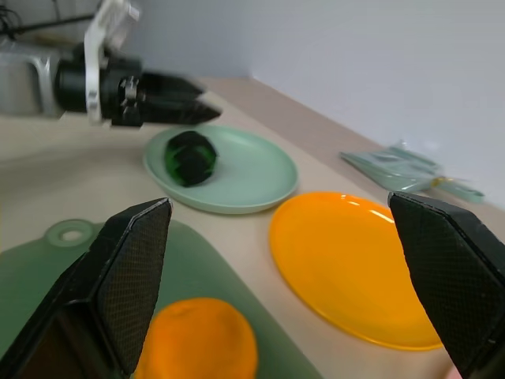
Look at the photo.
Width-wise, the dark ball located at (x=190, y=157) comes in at 62 millimetres.
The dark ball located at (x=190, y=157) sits 377 millimetres from the camera.
